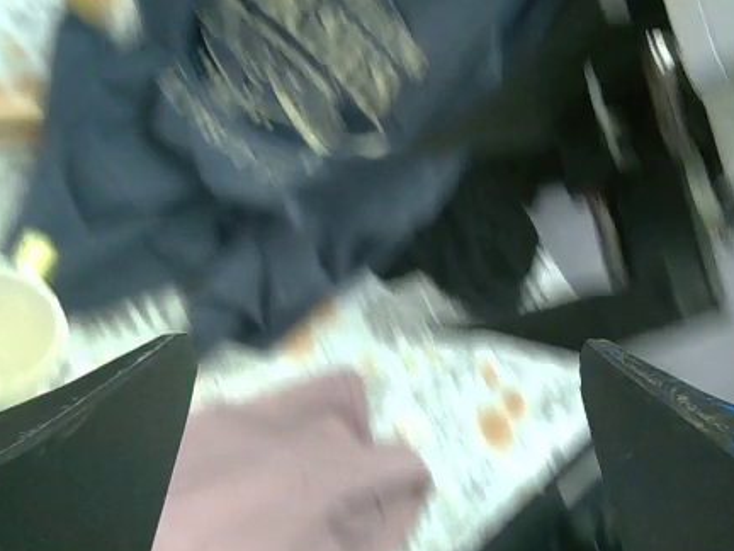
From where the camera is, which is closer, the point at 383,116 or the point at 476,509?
the point at 383,116

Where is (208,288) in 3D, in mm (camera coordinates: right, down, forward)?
(-115, 9, 487)

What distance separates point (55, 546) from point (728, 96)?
0.197 metres

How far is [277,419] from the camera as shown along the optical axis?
1.695ft

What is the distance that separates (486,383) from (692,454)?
57.4 centimetres

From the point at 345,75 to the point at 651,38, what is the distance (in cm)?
29.8

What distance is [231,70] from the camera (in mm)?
535

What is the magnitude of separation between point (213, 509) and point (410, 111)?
0.999 ft

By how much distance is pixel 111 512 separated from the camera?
109 mm

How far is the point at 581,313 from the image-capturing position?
0.253 metres

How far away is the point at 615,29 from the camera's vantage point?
0.241 m

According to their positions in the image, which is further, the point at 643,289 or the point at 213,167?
the point at 213,167

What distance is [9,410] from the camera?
0.329 ft

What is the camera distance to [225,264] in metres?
0.508

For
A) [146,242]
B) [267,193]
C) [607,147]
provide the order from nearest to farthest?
[607,147] < [267,193] < [146,242]

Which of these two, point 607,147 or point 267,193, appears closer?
point 607,147

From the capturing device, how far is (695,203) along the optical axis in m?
0.220

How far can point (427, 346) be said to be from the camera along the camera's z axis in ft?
2.104

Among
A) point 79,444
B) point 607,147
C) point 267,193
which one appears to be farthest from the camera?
point 267,193

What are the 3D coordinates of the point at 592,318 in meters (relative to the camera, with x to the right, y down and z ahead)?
(0.086, 0.016, 0.250)

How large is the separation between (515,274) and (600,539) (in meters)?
0.278

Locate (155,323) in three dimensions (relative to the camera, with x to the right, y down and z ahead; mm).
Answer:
(-163, 37, 520)

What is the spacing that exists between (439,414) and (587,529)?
0.163 metres
